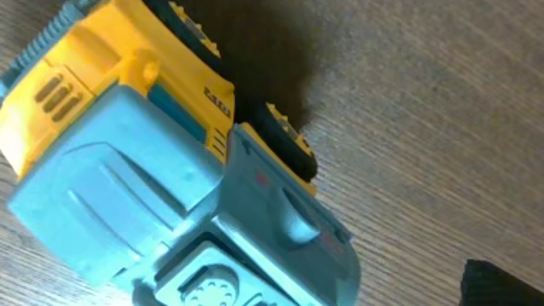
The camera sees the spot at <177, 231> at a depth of 94 millimetres.
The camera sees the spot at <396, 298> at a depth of 206 millimetres.
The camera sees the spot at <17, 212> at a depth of 91 millimetres.
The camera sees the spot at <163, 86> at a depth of 96 millimetres.
